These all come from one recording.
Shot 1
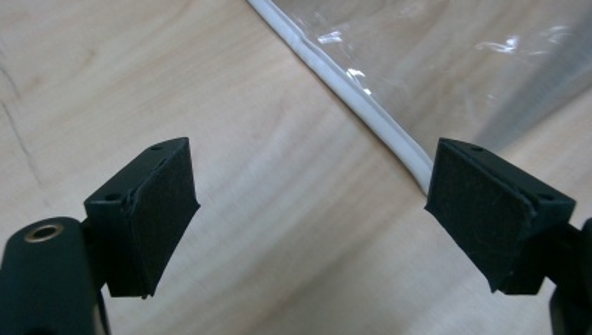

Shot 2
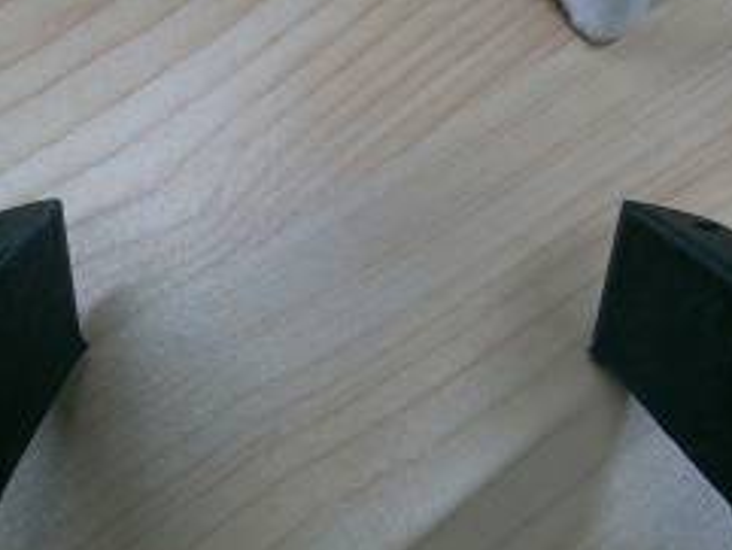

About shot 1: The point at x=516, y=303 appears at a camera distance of 130 millimeters.
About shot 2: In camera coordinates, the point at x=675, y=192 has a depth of 128 millimeters.
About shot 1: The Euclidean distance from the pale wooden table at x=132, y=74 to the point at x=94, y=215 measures 146 millimeters.
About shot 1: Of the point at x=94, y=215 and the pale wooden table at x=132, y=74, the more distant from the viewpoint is the pale wooden table at x=132, y=74.
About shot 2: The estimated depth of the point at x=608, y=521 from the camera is 104 millimeters.
